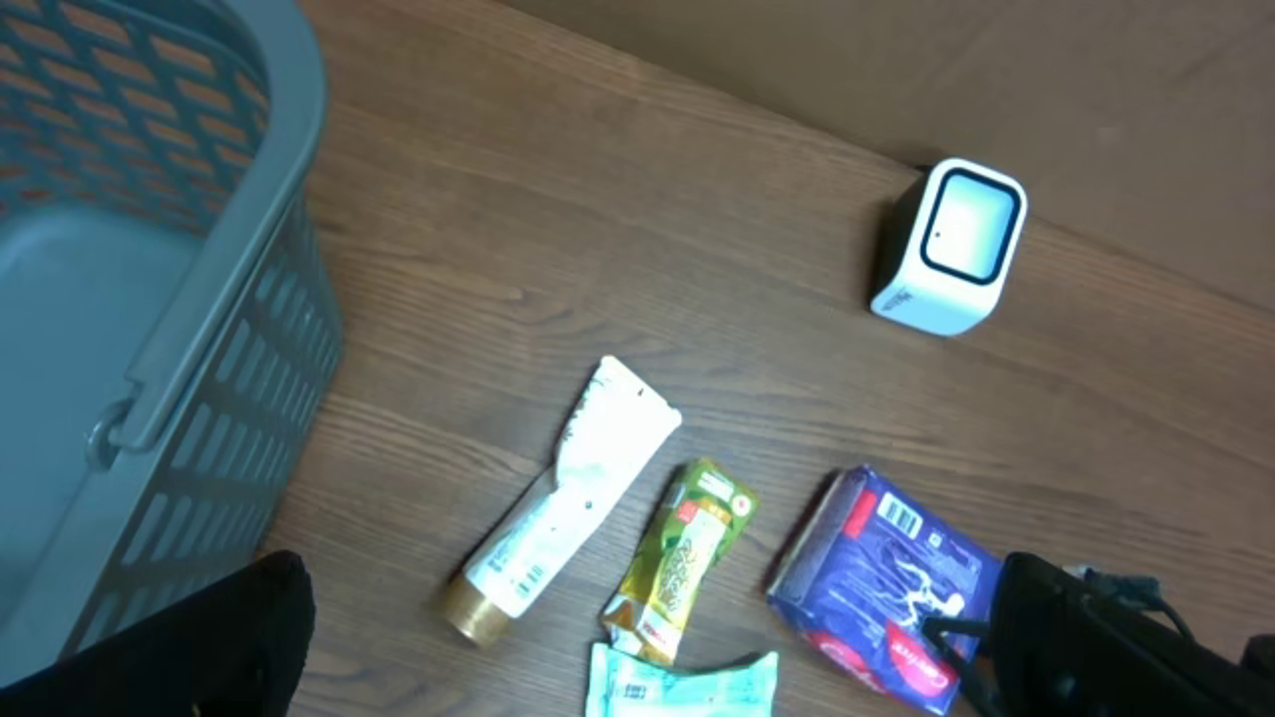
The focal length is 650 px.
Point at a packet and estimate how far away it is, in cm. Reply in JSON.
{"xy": [889, 586], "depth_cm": 44.5}
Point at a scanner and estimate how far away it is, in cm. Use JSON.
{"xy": [953, 243], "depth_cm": 51.8}
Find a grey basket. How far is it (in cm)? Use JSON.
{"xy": [138, 299], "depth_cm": 42.8}
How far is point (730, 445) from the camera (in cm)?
51.1
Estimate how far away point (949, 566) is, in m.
0.458
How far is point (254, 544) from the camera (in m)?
0.390
